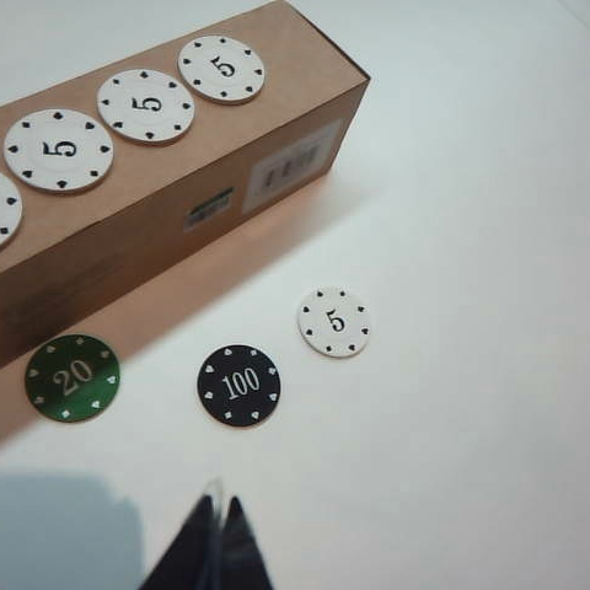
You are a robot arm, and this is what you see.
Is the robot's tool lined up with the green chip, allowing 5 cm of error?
no
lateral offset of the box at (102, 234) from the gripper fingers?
left 5.6 cm
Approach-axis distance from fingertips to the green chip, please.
12.9 cm
